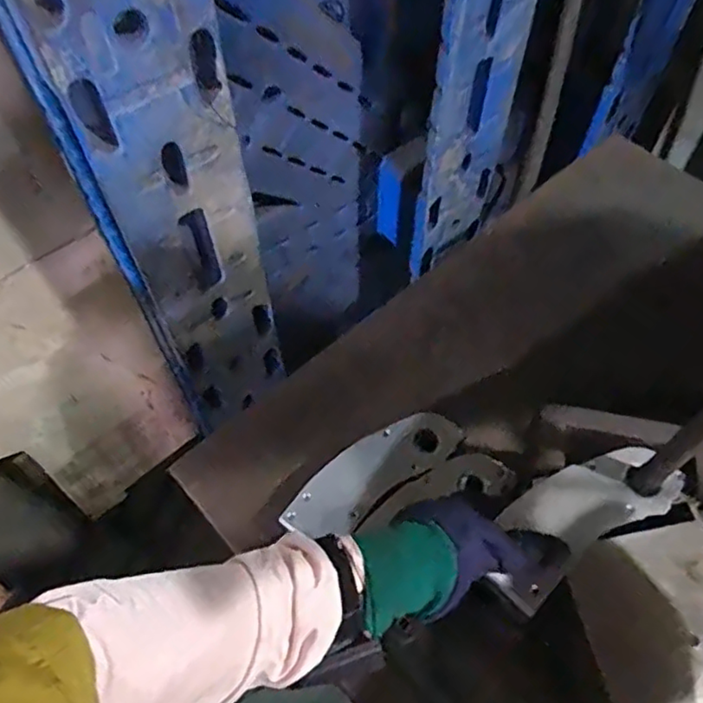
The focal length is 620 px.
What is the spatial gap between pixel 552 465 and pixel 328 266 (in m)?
0.67

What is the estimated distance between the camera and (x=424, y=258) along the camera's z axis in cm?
103.8

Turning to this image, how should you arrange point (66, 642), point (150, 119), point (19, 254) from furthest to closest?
1. point (19, 254)
2. point (150, 119)
3. point (66, 642)

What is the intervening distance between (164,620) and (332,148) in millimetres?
710

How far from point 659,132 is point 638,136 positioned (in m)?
0.04

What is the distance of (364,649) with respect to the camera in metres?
0.43

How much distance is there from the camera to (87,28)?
18.23 inches

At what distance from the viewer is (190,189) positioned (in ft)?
2.06

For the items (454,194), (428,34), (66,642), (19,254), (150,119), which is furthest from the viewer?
(454,194)

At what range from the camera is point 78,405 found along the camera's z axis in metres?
1.01

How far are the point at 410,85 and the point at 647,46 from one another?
1.364 ft

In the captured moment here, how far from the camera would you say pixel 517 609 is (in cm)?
44.8

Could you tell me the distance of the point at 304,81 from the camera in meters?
0.78

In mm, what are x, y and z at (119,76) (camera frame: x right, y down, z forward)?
(-187, -222, 503)

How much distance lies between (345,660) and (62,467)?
0.81m

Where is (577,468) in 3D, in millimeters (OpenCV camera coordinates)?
(178, 92, 491)

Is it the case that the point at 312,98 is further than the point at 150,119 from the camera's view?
Yes

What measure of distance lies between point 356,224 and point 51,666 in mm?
846

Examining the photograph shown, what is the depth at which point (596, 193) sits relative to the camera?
0.86 meters

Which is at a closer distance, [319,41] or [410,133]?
[319,41]

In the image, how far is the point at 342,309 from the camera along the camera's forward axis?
3.864ft

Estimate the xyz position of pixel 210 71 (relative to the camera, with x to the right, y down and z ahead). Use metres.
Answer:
(-0.124, -0.248, 0.552)

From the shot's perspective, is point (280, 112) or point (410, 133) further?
point (410, 133)
